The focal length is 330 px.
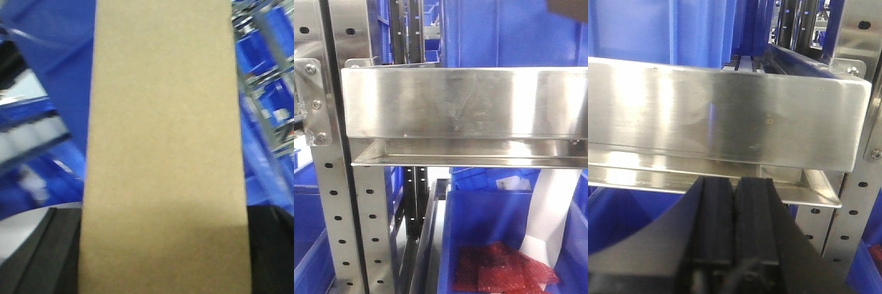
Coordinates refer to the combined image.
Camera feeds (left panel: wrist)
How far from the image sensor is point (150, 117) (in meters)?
0.097

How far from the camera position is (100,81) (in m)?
0.102

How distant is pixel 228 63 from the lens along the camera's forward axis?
103mm

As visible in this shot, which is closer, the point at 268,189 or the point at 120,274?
the point at 120,274

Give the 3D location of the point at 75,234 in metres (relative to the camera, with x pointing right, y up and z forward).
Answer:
(-0.019, -0.024, 0.091)

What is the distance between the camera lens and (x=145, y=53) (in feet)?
0.333

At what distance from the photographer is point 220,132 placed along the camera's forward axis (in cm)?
9.8

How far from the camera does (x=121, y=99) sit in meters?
0.099

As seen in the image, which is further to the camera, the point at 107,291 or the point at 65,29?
the point at 65,29

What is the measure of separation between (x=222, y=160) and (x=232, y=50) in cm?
3.6

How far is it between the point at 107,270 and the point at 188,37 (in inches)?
2.91

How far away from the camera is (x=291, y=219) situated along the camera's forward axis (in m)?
0.092

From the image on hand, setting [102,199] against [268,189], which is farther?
[268,189]

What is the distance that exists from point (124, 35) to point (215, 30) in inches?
1.16

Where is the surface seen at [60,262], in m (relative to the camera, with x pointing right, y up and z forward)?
(-0.020, -0.027, 0.079)

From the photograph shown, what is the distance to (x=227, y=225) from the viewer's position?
3.61 inches
